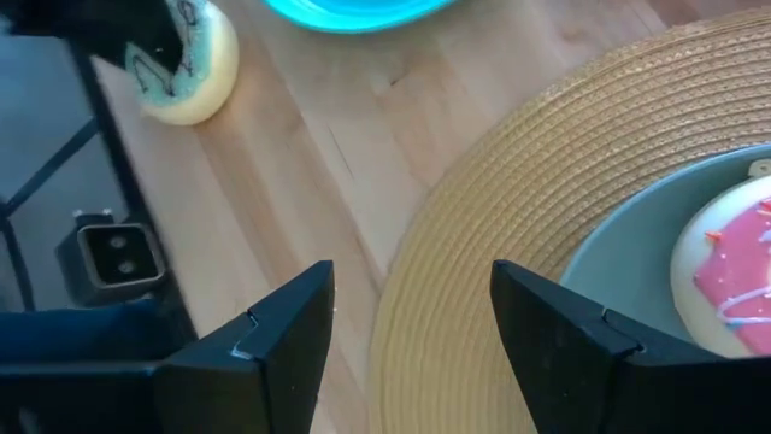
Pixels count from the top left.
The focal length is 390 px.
To be in line with the pink donut near column 735, row 271, the fingertips should slide 11.3 cm to the right.
Ignoring sideways offset, the pink donut near column 735, row 271 is ahead of the fingertips along the approach axis by 2.6 cm.
